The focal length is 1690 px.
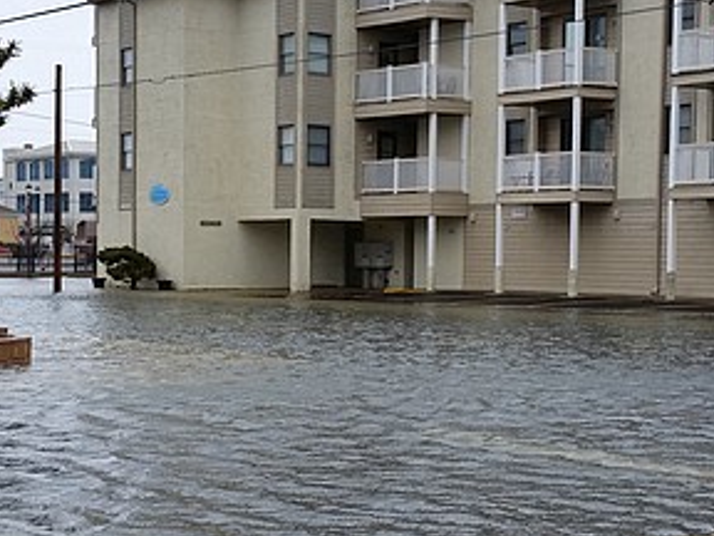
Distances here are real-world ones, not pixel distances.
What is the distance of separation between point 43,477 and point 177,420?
11.5 feet

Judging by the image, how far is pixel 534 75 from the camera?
4532cm

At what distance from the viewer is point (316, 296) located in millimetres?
47986

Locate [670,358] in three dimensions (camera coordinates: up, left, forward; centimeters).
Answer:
(-121, -419, 2265)

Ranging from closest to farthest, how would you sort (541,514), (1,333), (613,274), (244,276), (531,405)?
(541,514), (531,405), (1,333), (613,274), (244,276)

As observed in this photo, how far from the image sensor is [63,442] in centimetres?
1261

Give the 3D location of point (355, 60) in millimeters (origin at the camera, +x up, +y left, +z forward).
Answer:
(6239, 41, 51207)

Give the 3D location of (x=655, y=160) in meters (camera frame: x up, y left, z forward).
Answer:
(2.75, -7.63, 43.42)

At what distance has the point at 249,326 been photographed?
30.4m

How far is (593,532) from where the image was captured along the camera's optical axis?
29.4 ft

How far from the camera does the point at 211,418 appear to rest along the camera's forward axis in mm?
14464

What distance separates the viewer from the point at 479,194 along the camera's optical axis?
4888cm

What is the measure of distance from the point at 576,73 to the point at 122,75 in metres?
17.1

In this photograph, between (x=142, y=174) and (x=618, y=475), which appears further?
(x=142, y=174)

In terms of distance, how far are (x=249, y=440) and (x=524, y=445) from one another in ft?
6.83

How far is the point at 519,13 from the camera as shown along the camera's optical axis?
4716cm

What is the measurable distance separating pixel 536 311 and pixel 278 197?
13.7m

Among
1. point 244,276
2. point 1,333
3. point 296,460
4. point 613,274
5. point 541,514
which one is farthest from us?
point 244,276

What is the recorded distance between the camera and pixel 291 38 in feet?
168

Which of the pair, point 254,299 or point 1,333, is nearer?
point 1,333

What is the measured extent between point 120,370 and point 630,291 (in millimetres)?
26303

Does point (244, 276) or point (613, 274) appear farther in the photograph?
point (244, 276)

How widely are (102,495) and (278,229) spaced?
43622 mm
